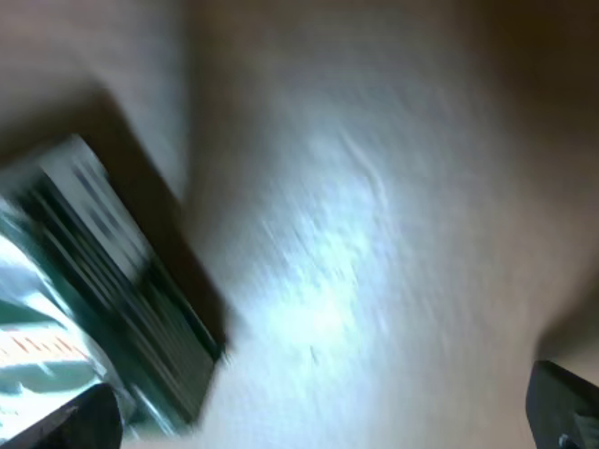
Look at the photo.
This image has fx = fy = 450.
### left shift needed to align gripper with the dark green shrink-wrapped box at pixel (29,306)?
Yes

### Determine the vertical component, in the gripper camera image, of the dark green shrink-wrapped box at pixel (29,306)'s offset from the gripper's pointing line. Answer in centimeters. Reply in plain English.
About 2.8 cm up.

